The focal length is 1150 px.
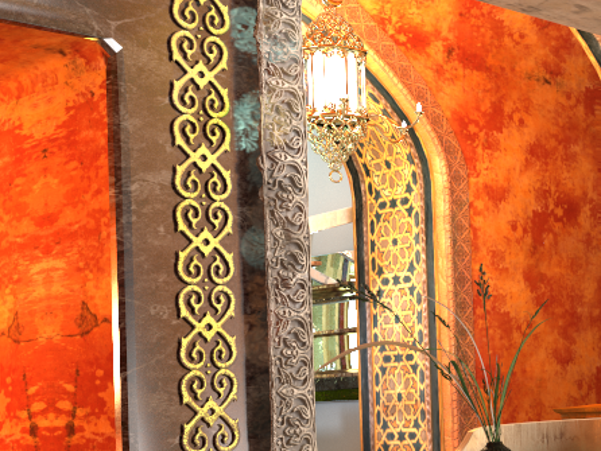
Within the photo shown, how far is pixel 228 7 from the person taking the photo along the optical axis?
5.31m

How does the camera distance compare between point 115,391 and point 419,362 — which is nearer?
point 115,391

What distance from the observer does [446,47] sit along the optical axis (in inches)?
407

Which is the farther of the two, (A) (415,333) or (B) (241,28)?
(A) (415,333)

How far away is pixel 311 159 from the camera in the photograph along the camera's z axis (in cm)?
1260

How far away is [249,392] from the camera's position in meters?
5.13

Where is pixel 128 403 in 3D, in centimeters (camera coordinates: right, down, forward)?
(-61, 69, 485)

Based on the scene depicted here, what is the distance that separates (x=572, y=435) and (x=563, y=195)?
724cm

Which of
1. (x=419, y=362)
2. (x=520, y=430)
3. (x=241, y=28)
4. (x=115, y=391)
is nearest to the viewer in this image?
(x=520, y=430)

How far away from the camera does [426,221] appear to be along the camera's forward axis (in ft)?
33.4

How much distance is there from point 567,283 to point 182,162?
6528 mm

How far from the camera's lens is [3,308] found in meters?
5.68

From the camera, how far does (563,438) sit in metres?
4.01

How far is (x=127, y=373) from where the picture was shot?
192 inches

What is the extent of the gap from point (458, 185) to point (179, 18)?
17.7ft

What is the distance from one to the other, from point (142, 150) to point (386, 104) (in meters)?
5.34

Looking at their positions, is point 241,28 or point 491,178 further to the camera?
point 491,178

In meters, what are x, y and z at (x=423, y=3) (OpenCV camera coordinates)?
(0.98, -1.89, 10.19)

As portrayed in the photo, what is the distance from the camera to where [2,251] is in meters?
5.71

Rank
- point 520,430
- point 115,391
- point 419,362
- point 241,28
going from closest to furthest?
point 520,430, point 115,391, point 241,28, point 419,362

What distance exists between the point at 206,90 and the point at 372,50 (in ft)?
15.6

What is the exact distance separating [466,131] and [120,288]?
5.94 m

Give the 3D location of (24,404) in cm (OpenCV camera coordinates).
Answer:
(-108, 77, 548)
